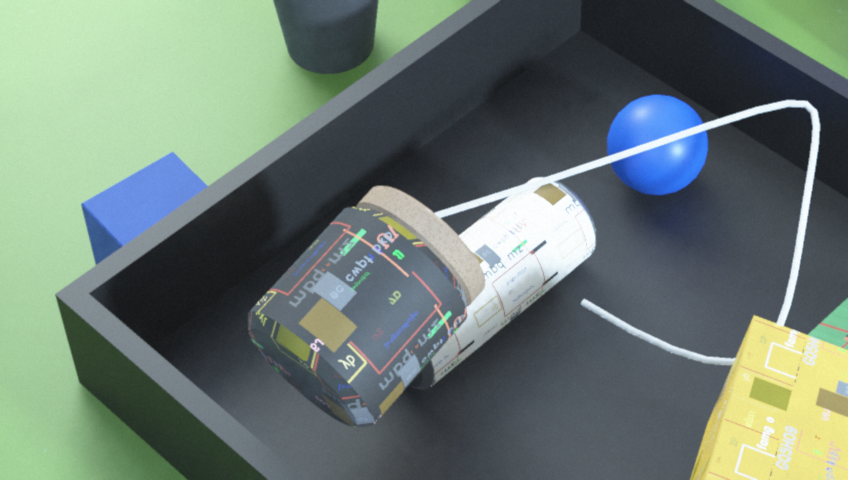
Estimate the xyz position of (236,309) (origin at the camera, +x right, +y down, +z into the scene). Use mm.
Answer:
(-103, 38, 1060)

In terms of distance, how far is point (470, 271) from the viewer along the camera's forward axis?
3.052ft

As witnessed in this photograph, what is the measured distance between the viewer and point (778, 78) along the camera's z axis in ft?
3.564

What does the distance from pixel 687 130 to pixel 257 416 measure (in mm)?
277

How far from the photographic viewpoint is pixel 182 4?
123.0 centimetres

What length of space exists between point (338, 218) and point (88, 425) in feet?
0.620

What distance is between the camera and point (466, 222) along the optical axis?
109.8cm

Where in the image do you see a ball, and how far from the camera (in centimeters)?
(663, 159), 106.7 centimeters

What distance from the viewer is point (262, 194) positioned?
104.3cm

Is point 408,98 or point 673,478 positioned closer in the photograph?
point 673,478

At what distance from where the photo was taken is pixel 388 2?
122.6 centimetres

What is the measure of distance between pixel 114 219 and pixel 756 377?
14.19 inches

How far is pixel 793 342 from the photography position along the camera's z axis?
2.976 feet

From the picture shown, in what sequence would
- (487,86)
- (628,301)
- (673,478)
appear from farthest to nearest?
(487,86) > (628,301) > (673,478)

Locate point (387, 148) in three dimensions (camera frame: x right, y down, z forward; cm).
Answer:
(-2.1, -5.3, 111.0)

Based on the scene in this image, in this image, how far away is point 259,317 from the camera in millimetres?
915

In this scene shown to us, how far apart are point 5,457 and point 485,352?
25.9cm

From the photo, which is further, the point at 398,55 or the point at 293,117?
the point at 293,117
